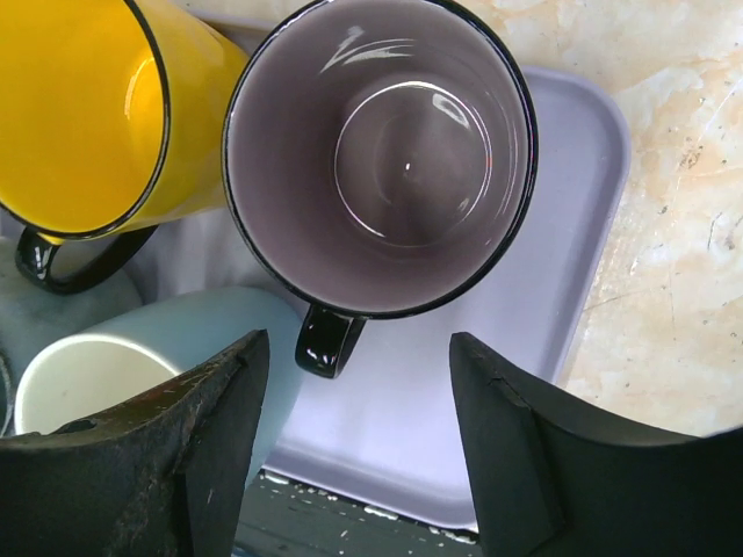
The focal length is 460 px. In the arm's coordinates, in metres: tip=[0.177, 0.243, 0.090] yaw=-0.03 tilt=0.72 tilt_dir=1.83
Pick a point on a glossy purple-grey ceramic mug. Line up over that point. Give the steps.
Glossy purple-grey ceramic mug: at (383, 151)
Spot straight below the gripper: (400, 295)
Offset right in the picture: about -0.005 m
Offset up in the picture: about 0.066 m
Picture right, in the arm's axes = (cos(yaw), sin(yaw)) = (cos(-0.03), sin(-0.03)) = (1.000, -0.030)
Picture up, in the arm's axes = (-sin(yaw), cos(yaw)) = (0.030, 1.000)
Move = offset right * picture right + offset up * picture up = -0.005 * (1.000, -0.030) + 0.066 * (0.030, 1.000) = (-0.003, 0.066) m
New position = tip + move = (0.177, 0.243) + (-0.003, 0.066) = (0.174, 0.309) m
Distance to move = sqrt((-0.003)^2 + 0.066^2) = 0.066 m
Lined up already (within 0.02 m)? 0.066 >= 0.02, so no
